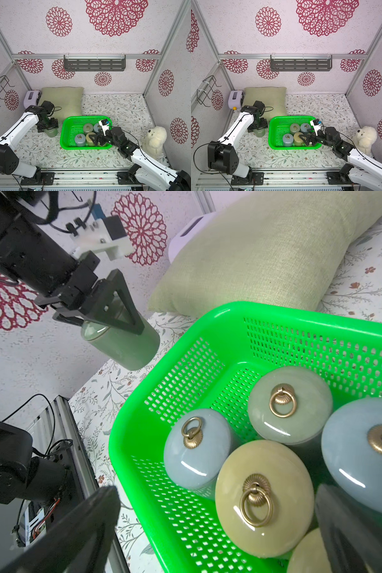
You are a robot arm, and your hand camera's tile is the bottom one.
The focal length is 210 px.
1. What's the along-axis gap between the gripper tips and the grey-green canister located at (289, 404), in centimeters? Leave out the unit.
10.3
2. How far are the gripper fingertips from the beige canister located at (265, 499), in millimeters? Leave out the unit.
80
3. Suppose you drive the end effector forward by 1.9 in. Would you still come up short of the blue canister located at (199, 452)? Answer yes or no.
yes
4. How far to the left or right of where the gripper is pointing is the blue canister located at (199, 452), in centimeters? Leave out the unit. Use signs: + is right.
-1.9
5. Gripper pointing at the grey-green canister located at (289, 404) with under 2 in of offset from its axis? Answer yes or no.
no
